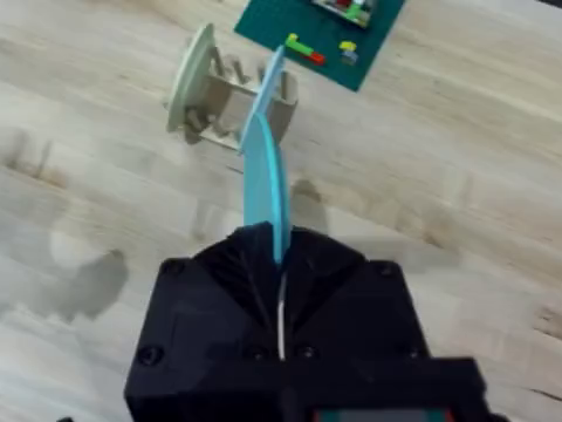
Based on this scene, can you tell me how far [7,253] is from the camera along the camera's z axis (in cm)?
46.8

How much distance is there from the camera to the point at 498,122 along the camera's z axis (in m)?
0.481

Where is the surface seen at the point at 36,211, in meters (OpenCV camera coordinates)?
(-0.272, 0.001, 0.474)

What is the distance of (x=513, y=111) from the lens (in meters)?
0.483

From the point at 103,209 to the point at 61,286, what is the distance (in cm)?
9.4

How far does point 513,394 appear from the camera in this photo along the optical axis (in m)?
0.447

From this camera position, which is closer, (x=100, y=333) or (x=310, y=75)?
(x=100, y=333)

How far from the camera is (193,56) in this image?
370 mm

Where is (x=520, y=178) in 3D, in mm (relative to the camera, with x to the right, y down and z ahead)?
(264, -36, 474)

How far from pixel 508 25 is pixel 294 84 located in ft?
0.849

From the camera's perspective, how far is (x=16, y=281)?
46.5 centimetres

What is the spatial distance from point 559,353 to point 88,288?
503 millimetres

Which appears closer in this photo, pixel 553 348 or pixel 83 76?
pixel 553 348

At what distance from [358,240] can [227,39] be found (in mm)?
277

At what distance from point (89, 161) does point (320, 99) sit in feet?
0.886

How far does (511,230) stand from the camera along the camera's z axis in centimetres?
46.7

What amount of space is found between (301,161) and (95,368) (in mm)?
314

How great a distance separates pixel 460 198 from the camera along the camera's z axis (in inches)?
18.55

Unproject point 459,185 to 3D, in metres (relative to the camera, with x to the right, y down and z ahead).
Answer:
(0.196, -0.028, 0.473)

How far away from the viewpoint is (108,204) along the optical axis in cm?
47.4

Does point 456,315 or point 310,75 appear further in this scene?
point 310,75
